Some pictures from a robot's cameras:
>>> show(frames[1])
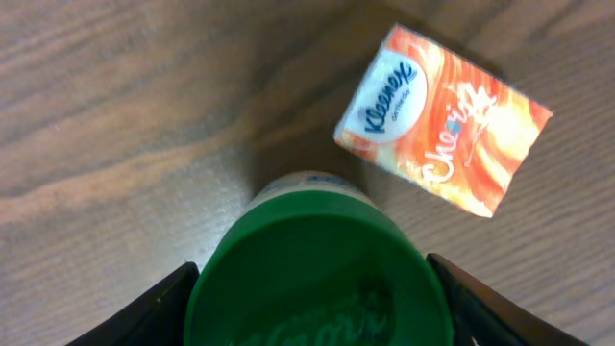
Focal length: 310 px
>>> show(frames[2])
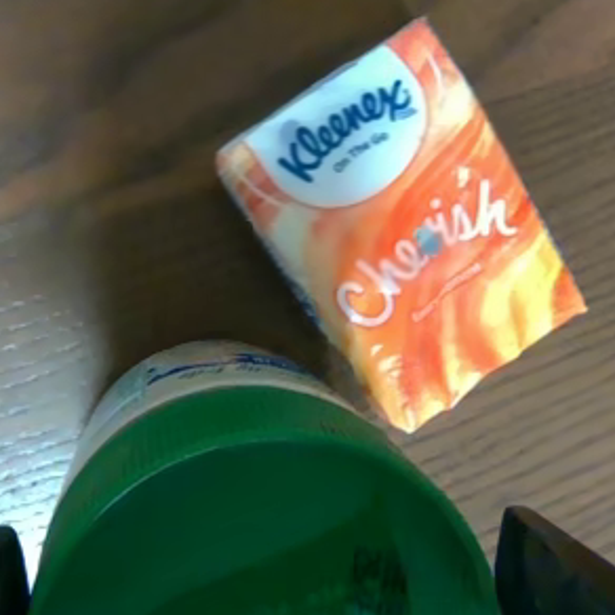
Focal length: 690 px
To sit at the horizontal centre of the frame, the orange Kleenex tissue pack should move left.
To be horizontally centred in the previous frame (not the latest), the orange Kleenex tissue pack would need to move left.
